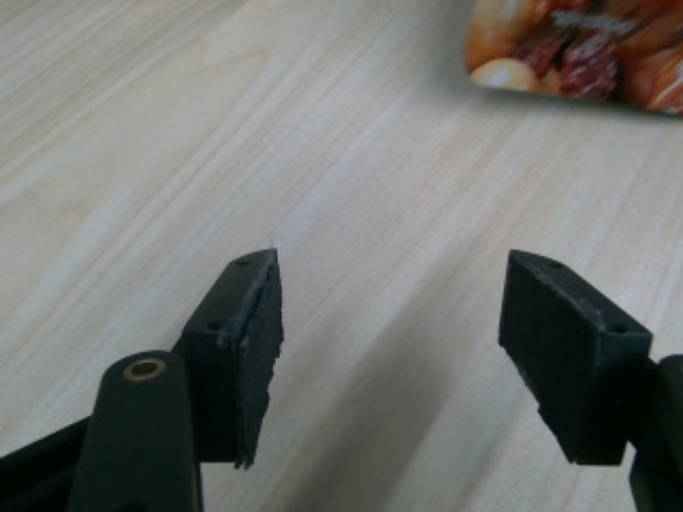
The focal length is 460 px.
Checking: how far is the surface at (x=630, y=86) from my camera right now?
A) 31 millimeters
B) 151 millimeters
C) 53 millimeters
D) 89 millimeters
B) 151 millimeters
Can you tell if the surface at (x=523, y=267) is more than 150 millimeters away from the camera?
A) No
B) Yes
A) No
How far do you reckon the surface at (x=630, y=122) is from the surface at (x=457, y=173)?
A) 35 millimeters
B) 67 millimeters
B) 67 millimeters
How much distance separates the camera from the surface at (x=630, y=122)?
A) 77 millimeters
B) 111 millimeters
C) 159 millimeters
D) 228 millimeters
C) 159 millimeters
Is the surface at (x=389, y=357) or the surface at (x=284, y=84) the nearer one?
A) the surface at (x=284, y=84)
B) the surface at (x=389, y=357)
B) the surface at (x=389, y=357)
